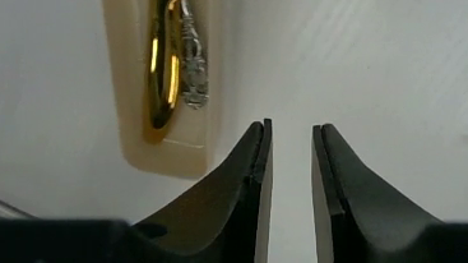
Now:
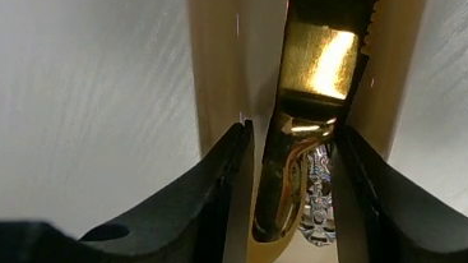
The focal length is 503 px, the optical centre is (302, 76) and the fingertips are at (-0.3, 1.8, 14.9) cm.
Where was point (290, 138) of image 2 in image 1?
out of view
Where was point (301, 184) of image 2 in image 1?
[176, 36]
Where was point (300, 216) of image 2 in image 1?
[179, 81]
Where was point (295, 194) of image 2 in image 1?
[172, 47]
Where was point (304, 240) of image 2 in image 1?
[184, 107]
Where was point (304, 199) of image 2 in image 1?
[180, 61]
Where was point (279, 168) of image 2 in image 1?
[161, 20]
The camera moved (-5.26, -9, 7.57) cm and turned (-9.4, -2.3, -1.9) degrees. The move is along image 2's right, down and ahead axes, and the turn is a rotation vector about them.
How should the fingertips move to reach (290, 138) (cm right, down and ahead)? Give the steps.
Match in image 1: out of view, so can't triangulate
Depth ~ 13.5 cm
Right of the camera = (x - centre x) * depth / focal length = (290 - 302) * 13.5 / 503 = -0.3 cm
Down from the camera = (y - centre y) * depth / focal length = (138 - 76) * 13.5 / 503 = 1.7 cm
Offset = (right, down, depth) - fingertips = (-0.3, 1.7, 13.5) - (-0.3, 1.8, 14.9) = (0.0, -0.1, -1.4) cm
If I closed now, would that point be between the fingertips? maybe
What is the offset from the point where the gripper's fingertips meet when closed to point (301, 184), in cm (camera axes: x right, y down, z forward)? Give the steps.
Match in image 1: (176, 36)
Lens distortion: small
Corrected for the turn = (176, 36) rotated by (9.4, 2.3, 1.9) degrees = (197, -52)
Disparity in y = -52 - 184 = -236 px
Pixels from centre = -52 - 76 = -128 px
Depth = (focal length * move down - pixels from centre * move ahead) / disparity = (503 * (-9) - (-128) * 7.57) / (-236) = (-4527 - (-968.96)) / (-236) = -3558.04 / (-236) = 15.1 cm
Right of the camera = (x - centre x) * depth / focal length = (301 - 302) * 15.1 / 503 = 0.0 cm
Down from the camera = (y - centre y) * depth / focal length = (184 - 76) * 15.1 / 503 = 3.2 cm
Offset = (right, down, depth) - fingertips = (0.0, 3.2, 15.1) - (-0.3, 1.8, 14.9) = (0.3, 1.4, 0.2) cm
If I closed now, would that point be between the fingertips? maybe
